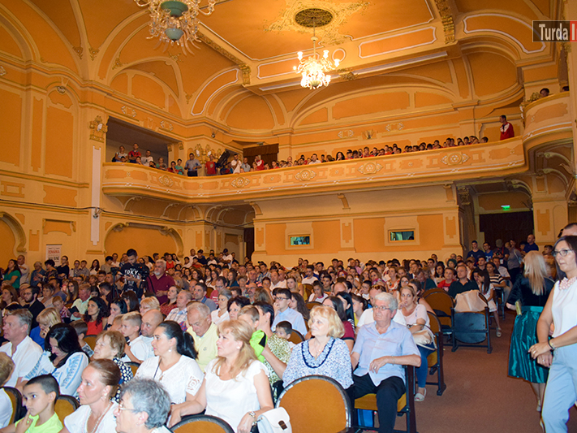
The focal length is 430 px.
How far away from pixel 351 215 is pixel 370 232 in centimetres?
86

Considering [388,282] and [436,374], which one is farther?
[388,282]

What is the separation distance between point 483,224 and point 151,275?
12440mm

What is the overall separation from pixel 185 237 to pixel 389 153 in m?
8.05

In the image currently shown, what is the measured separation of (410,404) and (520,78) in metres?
12.4

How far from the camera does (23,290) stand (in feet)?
21.4

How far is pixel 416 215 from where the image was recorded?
13645 mm

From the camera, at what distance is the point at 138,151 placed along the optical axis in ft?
53.1

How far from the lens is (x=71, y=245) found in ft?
40.7

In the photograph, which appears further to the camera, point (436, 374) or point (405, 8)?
point (405, 8)

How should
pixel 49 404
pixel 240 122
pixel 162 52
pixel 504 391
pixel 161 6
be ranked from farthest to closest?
pixel 240 122, pixel 162 52, pixel 161 6, pixel 504 391, pixel 49 404

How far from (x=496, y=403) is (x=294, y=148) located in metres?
14.7

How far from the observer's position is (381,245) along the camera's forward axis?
46.1 ft

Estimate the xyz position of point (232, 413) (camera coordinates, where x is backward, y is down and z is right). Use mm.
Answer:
(-2500, 1151, -328)

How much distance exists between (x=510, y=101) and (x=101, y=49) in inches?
518

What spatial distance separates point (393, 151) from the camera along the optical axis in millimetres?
13602

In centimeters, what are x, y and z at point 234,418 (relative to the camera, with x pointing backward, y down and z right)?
(-249, 118, -31)

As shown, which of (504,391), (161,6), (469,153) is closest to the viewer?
(504,391)

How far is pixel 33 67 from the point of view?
11.7 m

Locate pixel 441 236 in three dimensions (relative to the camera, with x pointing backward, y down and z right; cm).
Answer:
(-1323, 63, 474)

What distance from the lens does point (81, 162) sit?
1290 centimetres

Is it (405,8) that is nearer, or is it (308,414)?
(308,414)

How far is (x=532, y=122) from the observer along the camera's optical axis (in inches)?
378
